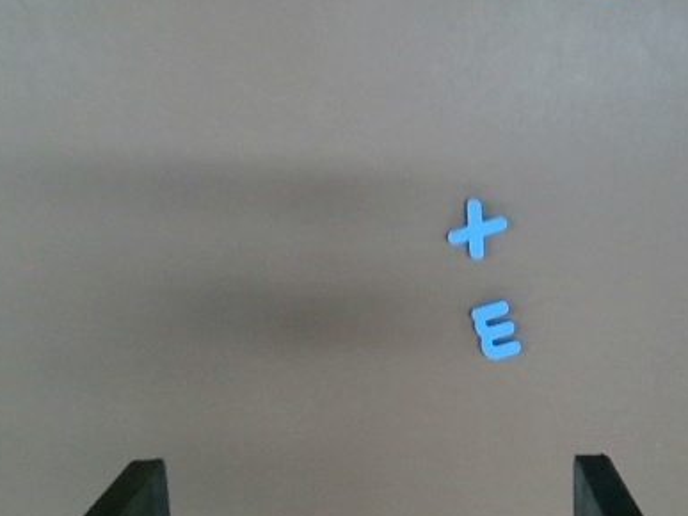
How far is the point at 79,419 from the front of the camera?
1.633 ft

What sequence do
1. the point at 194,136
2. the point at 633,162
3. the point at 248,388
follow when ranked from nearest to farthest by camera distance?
the point at 633,162 < the point at 194,136 < the point at 248,388

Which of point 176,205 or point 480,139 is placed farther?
point 176,205

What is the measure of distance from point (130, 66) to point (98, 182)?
0.254ft

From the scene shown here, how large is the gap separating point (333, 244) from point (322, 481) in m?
0.17

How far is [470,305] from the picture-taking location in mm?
440

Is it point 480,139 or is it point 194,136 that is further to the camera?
point 194,136

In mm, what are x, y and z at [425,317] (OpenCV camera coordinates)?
(53, 38, 446)

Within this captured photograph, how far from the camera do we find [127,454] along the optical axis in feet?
1.64

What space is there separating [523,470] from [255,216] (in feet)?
0.80

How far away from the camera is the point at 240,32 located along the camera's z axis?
1.392ft

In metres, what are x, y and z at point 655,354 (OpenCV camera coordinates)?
(0.200, 0.063, 0.428)

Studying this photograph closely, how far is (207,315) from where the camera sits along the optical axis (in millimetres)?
468

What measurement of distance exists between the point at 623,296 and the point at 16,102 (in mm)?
406

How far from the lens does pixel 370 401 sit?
0.46 meters

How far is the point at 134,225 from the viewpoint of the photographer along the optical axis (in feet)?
1.51

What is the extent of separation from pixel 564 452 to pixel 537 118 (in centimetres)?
22.1

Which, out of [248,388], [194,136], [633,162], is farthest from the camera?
[248,388]

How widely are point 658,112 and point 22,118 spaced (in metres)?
0.40

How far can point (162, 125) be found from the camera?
1.458 feet

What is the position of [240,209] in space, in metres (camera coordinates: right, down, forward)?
(-0.065, -0.032, 0.449)

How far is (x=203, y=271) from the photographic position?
0.46m

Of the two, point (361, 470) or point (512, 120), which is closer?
point (512, 120)
